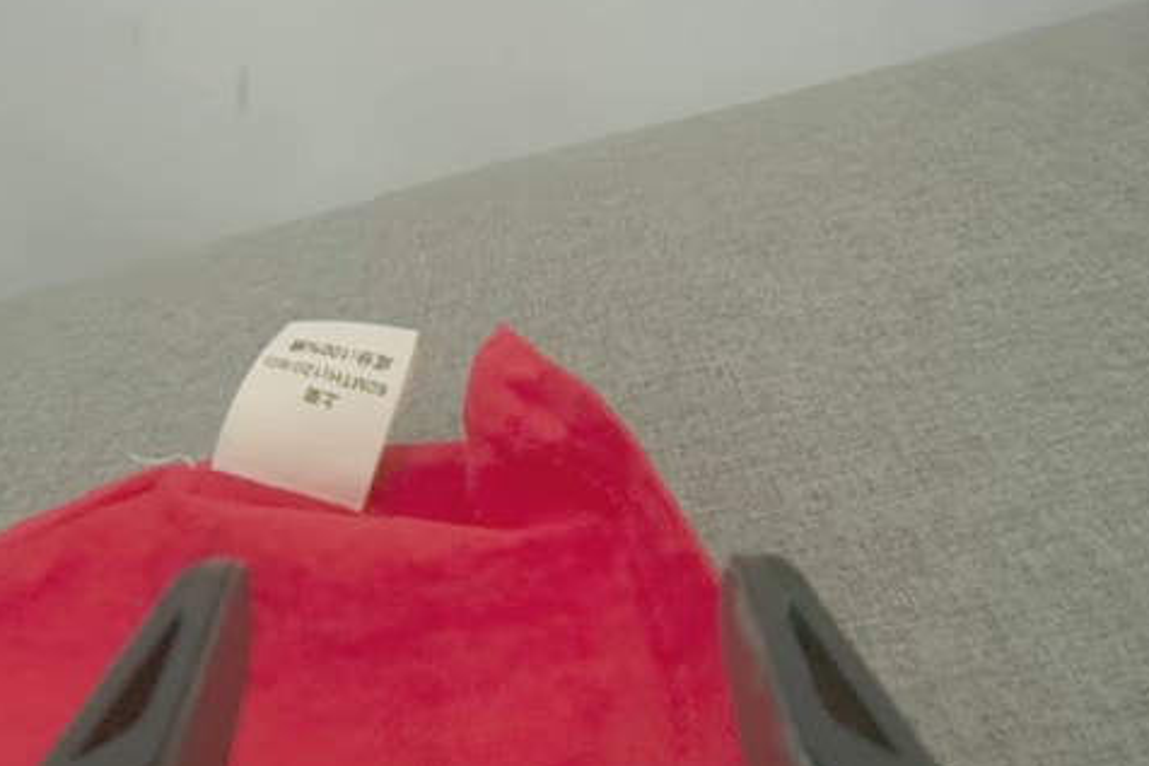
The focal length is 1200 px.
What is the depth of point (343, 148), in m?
0.486
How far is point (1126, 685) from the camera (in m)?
0.146
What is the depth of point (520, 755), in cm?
15.2
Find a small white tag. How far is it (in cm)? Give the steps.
Pixel: (307, 426)
Opposite edges: (289, 488), (339, 322)
Size in the image = √((339 − 289)² + (488 − 322)²) = 173 px
True size ≈ 3.0 cm
Distance = focal length × true size ÷ size in the image = 1200 × 3.0 ÷ 173 = 20.8 cm
